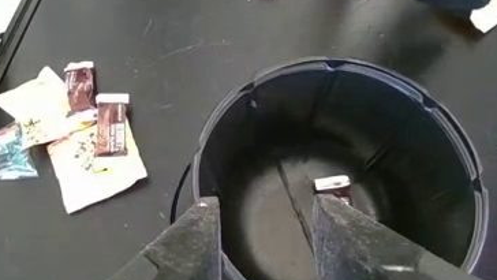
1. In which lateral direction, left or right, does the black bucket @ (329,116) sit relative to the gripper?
Right.
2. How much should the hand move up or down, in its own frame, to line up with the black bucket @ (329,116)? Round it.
Down: 2 inches.
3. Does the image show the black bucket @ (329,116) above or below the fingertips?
Above.
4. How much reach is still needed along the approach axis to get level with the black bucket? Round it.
Approximately 10 inches.
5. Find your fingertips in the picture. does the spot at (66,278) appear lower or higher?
Lower.
